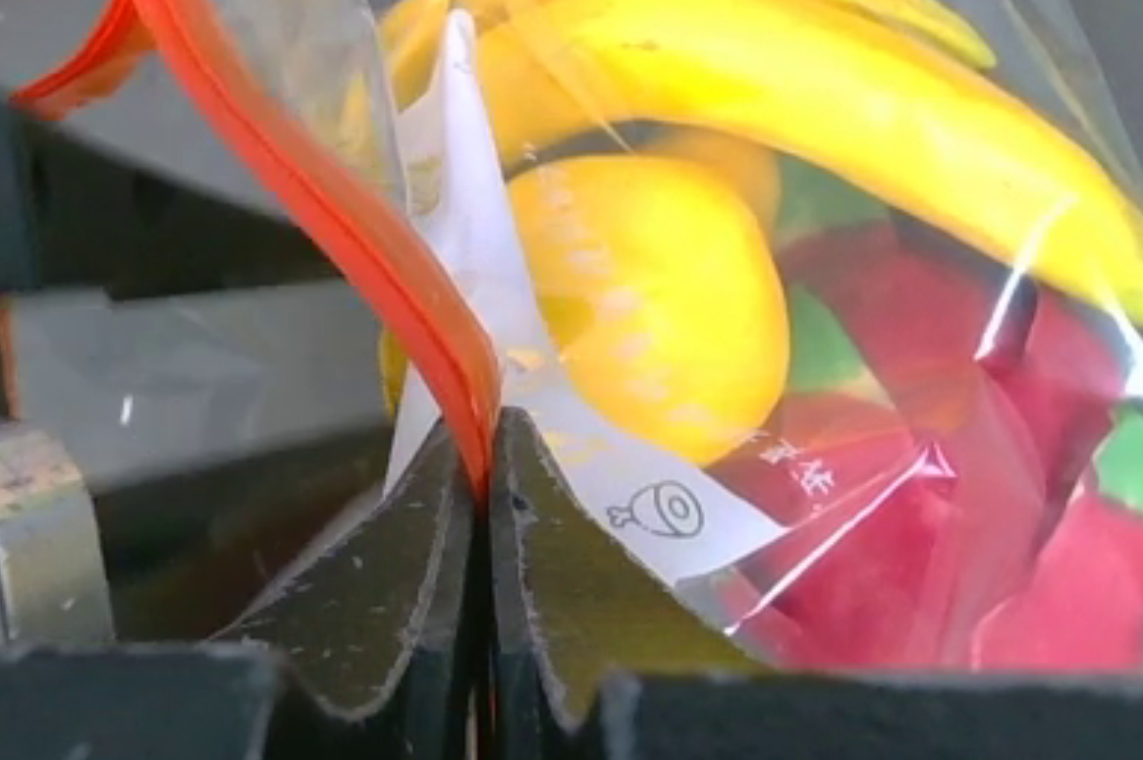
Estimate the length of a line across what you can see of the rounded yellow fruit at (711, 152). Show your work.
Real size ≈ 2.6 cm
Edges: (674, 126), (780, 201)
Size in the image = sqrt((780 - 674)^2 + (201 - 126)^2) = 130 px
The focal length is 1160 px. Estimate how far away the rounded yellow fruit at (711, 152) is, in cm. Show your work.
Distance = focal length * real size / size in the image = 1160 * 2.6 / 130 = 23.2 cm
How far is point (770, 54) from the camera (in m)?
0.215
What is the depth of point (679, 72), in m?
0.218
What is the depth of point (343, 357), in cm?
32.1
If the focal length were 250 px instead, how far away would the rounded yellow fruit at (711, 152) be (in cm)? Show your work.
Distance = focal length * real size / size in the image = 250 * 2.6 / 130 = 5.0 cm
